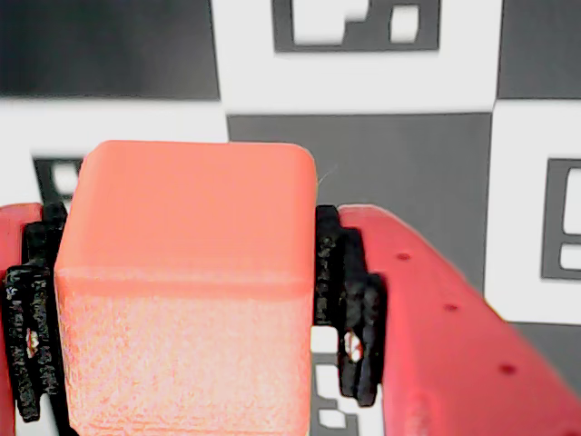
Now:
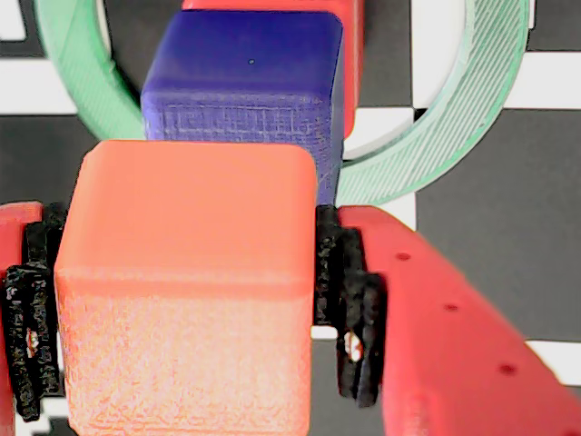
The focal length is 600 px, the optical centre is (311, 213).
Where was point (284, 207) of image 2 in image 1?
moved
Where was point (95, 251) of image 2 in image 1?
moved
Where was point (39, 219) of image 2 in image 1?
on the gripper
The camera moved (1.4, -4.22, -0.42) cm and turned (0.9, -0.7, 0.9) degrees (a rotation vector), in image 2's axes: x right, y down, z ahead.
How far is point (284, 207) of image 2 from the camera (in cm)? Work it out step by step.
In image 1: it moved, so can't triangulate
Depth: about 10.9 cm
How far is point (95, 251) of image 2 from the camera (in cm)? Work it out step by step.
In image 1: it moved, so can't triangulate
Depth: about 9.9 cm
